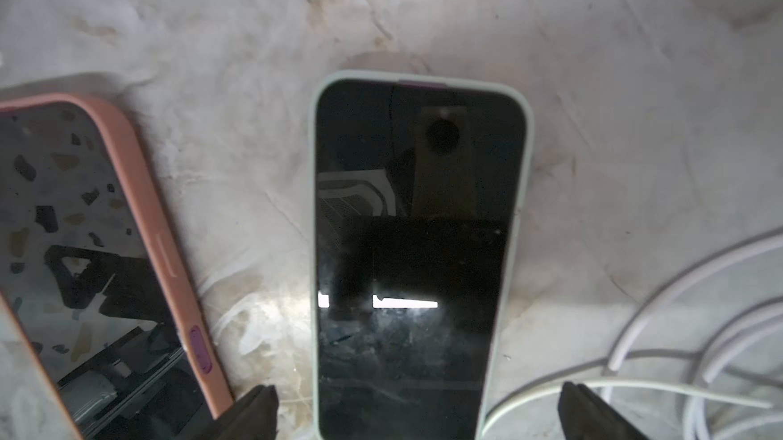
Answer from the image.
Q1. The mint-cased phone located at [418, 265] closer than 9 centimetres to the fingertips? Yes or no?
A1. Yes.

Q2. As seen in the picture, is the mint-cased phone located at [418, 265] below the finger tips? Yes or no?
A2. No.

